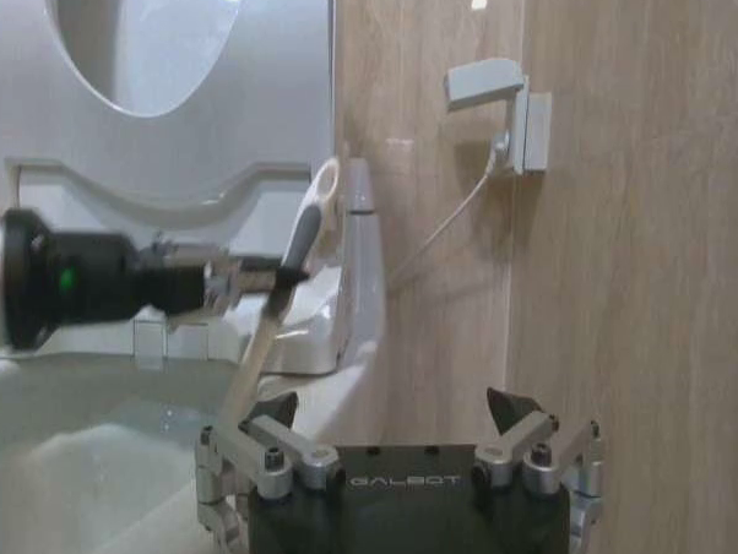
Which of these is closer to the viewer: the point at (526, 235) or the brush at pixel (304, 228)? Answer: brush at pixel (304, 228)
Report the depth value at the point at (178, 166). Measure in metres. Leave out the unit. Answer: 0.410
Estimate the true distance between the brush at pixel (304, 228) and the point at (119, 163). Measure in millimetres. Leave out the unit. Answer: 229
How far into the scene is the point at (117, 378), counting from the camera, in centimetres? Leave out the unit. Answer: 43.7
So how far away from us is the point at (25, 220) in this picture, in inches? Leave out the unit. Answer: 9.6
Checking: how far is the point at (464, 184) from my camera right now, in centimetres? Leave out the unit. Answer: 74.0
